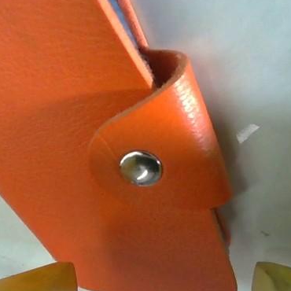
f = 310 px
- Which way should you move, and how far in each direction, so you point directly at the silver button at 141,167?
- Shift it 0.6 cm to the left and 4.1 cm up.
